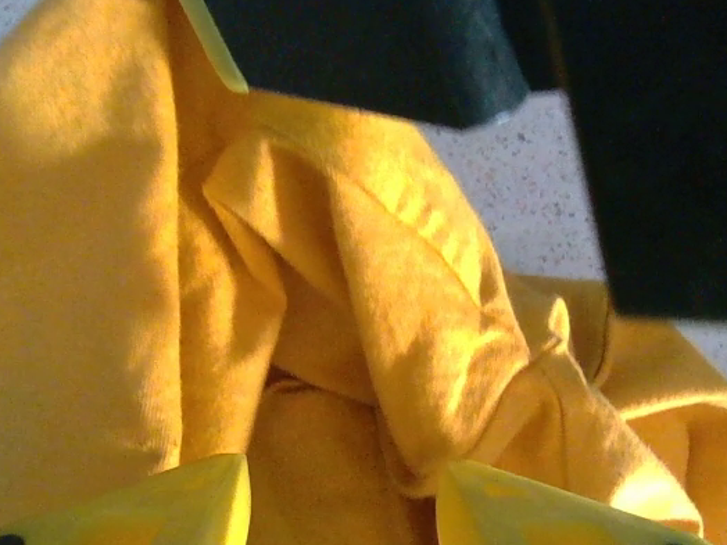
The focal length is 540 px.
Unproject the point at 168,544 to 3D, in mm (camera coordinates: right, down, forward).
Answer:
(-23, 32, 61)

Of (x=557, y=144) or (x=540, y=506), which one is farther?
(x=557, y=144)

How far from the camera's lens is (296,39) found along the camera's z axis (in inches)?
2.42

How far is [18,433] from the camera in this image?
118mm

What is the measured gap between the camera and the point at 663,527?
0.222 ft

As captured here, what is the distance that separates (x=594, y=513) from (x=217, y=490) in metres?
0.051

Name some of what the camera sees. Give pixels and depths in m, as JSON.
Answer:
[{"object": "t-shirt", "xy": [61, 273], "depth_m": 0.113}]

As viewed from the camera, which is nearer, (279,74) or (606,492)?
(279,74)

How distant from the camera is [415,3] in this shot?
2.00 inches

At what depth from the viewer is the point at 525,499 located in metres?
0.073

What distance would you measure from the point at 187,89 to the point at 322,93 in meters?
0.054

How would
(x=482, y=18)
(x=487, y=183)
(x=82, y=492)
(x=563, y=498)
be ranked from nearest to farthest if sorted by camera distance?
(x=482, y=18) → (x=563, y=498) → (x=82, y=492) → (x=487, y=183)

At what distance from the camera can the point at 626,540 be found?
64mm

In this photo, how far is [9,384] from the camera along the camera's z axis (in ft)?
0.385

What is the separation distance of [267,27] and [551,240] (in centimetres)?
19.8

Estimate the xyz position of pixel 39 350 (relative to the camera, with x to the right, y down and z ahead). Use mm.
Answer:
(-72, 17, 116)

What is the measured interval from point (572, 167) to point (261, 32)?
8.50 inches

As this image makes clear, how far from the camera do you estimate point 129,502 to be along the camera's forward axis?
0.229 feet
